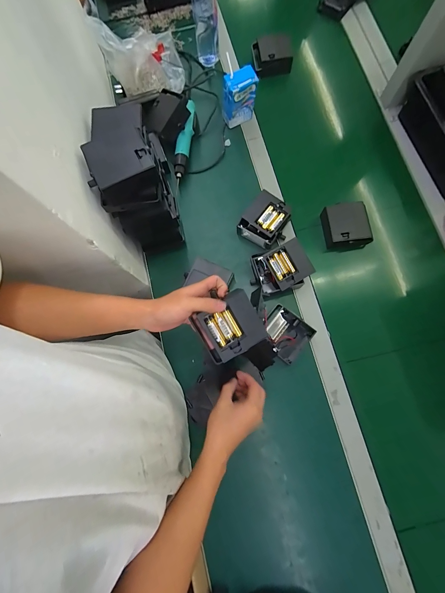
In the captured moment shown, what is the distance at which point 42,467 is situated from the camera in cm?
20.3

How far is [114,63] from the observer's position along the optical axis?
69.3cm

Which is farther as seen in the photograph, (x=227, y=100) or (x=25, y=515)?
(x=227, y=100)

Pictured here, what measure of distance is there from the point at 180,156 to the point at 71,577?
68.0cm

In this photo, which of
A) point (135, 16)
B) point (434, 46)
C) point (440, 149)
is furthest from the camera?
point (135, 16)

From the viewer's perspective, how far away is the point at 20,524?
0.176 meters

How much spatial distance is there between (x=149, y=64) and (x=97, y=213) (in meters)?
0.519

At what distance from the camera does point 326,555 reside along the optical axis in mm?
495

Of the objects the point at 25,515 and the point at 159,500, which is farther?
the point at 159,500

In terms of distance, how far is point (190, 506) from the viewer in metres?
0.355

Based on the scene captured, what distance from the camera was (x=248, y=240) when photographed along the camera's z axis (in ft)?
2.013

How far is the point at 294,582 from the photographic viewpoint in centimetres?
47.4

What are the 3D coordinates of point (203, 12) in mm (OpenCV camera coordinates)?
(-45, -668, 636)

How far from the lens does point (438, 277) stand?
0.705 meters

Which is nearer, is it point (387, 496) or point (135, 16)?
point (387, 496)

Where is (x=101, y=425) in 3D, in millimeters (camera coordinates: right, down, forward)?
(-120, 129, 269)

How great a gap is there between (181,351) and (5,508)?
1.259 ft

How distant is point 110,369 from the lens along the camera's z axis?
0.311 metres

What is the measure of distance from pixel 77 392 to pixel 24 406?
0.159 feet

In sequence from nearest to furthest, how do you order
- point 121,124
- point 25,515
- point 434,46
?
1. point 25,515
2. point 121,124
3. point 434,46

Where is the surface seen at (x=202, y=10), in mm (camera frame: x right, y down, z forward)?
(-46, -670, 631)

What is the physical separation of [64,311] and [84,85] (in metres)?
0.449
